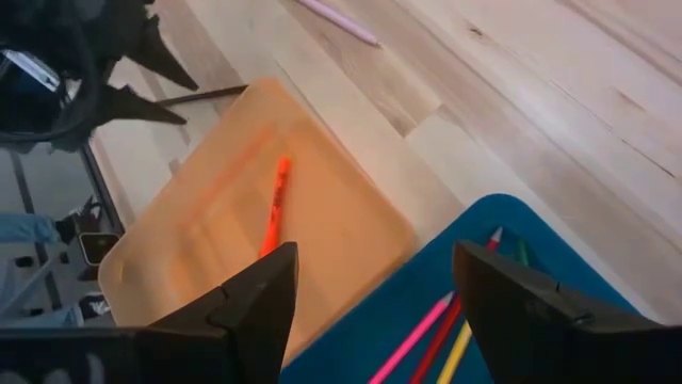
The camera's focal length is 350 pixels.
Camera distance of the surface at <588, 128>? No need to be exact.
Looks like 244 millimetres.
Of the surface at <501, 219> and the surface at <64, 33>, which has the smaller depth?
Pretty sure it's the surface at <501, 219>.
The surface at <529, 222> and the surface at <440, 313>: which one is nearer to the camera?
The surface at <529, 222> is closer to the camera.
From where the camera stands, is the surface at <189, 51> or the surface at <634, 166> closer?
It looks like the surface at <634, 166> is nearer.
